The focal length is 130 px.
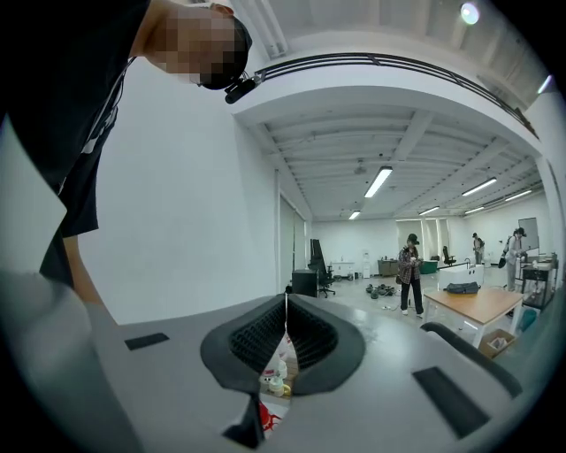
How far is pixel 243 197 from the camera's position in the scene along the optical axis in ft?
3.817

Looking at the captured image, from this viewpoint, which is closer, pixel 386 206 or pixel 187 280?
pixel 187 280

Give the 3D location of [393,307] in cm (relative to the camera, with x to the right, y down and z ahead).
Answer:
(230.4, 166.8, 218.1)

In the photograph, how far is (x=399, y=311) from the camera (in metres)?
1.947

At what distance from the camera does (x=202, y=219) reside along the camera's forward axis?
2.412 ft

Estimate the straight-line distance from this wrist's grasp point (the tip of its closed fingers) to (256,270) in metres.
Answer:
1.295

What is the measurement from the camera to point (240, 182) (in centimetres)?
112.9

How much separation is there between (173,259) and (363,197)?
4.101 meters

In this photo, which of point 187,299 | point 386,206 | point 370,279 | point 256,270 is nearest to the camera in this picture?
point 187,299

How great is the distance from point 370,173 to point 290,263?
264.6 cm

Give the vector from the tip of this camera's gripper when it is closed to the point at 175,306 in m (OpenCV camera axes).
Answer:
(-0.553, 0.330, 0.392)

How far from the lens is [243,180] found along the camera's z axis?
3.833 ft

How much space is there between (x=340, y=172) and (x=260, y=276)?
7.498 ft

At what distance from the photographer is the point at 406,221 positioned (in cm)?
430.1

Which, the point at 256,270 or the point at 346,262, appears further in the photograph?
the point at 346,262

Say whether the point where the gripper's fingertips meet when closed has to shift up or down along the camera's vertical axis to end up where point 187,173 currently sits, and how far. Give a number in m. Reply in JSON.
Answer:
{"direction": "up", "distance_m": 0.373}

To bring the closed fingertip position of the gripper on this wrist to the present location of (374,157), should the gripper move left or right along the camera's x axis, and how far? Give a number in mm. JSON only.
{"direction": "right", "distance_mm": 1437}

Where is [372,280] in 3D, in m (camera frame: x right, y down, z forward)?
(3.244, 1.889, 4.392)

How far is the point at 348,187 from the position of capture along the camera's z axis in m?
2.903

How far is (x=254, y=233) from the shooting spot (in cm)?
132.0

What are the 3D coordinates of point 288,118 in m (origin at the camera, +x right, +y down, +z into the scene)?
(0.018, -1.294, 1.273)

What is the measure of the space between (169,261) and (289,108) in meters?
1.431

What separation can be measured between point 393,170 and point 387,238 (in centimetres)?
321.2

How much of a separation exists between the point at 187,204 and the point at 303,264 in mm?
4282

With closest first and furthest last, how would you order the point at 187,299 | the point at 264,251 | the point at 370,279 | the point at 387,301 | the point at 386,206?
the point at 187,299 < the point at 264,251 < the point at 387,301 < the point at 386,206 < the point at 370,279

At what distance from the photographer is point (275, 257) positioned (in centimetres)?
182.7

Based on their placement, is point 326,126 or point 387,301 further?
point 387,301
